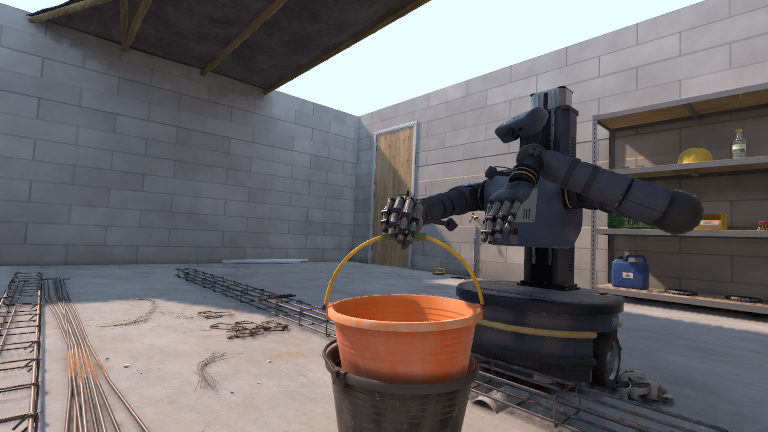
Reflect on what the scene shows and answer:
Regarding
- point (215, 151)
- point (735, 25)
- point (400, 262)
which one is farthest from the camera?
point (400, 262)

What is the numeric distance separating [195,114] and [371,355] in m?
4.774

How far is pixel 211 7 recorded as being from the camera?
10.385 ft

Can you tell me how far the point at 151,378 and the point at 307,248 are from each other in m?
4.538

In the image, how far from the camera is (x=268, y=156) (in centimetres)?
515.2

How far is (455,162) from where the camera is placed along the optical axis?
4664mm

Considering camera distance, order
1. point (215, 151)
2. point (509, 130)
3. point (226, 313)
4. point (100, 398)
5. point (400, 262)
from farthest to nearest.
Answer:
point (400, 262), point (215, 151), point (226, 313), point (509, 130), point (100, 398)

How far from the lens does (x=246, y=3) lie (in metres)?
3.142

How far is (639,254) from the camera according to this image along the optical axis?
10.371ft

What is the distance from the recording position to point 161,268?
380.1 centimetres

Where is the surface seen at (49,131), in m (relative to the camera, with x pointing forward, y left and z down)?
(3.641, 3.253, -0.822)

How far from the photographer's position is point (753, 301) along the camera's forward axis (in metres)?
2.406

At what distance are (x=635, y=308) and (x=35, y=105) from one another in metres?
5.450

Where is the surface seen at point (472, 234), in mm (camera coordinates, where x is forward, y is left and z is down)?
(4404, -1041, 218)

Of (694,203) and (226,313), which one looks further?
(226,313)

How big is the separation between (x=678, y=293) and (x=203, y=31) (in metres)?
4.600

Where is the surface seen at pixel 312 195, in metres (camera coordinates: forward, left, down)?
(5.613, 1.072, -0.307)

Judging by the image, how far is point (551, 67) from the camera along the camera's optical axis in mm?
3842

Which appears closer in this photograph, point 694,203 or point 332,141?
point 694,203

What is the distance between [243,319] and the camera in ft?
5.812

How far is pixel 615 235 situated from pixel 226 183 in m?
4.342

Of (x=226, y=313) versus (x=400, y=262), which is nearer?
(x=226, y=313)

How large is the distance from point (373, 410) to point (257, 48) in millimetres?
4133
